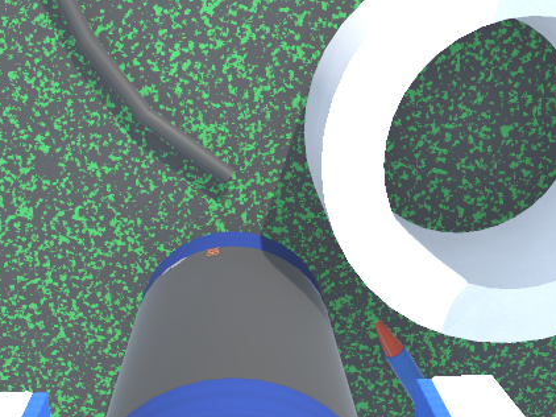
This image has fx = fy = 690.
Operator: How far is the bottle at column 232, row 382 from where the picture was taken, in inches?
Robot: 5.9 inches from the camera.
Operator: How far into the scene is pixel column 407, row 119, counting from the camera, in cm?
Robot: Estimated at 23.4 centimeters.
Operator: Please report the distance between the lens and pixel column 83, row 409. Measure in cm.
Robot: I'd estimate 26.0 centimeters.
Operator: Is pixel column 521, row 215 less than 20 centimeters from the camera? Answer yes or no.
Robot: no
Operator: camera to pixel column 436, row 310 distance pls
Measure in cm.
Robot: 20.2 centimeters.
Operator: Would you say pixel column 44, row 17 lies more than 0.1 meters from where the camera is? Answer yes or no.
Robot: yes
